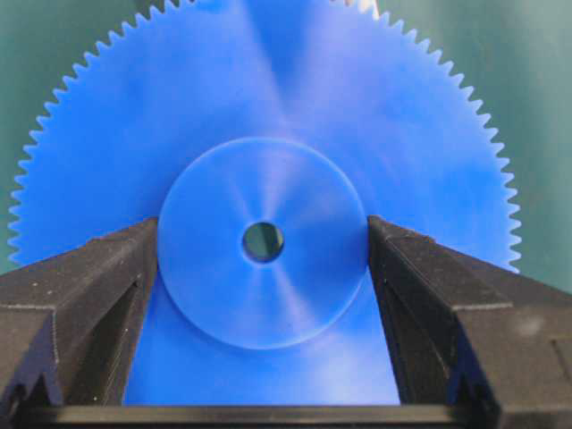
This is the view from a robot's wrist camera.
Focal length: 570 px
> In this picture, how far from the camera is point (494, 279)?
108 mm or so.
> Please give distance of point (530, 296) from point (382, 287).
Estimated: 49 mm.
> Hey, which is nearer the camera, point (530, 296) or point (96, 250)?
Point (530, 296) is nearer the lens.
